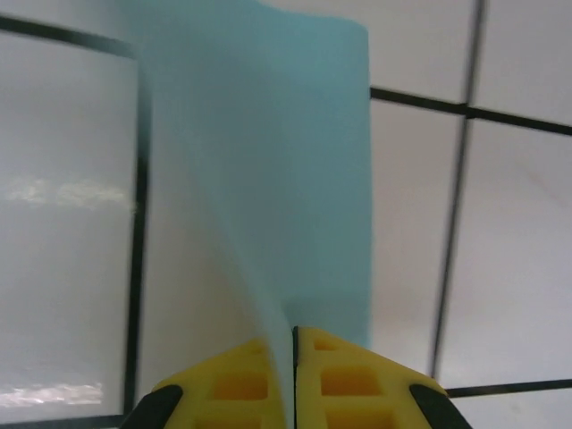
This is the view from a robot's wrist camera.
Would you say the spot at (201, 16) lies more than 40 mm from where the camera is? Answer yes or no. Yes.
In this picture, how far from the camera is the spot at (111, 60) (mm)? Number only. 88
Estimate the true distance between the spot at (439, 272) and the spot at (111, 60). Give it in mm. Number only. 118
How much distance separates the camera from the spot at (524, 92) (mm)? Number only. 124
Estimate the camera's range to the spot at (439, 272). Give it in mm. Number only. 122
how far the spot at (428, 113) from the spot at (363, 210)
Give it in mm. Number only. 39
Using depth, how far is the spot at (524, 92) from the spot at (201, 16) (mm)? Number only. 112
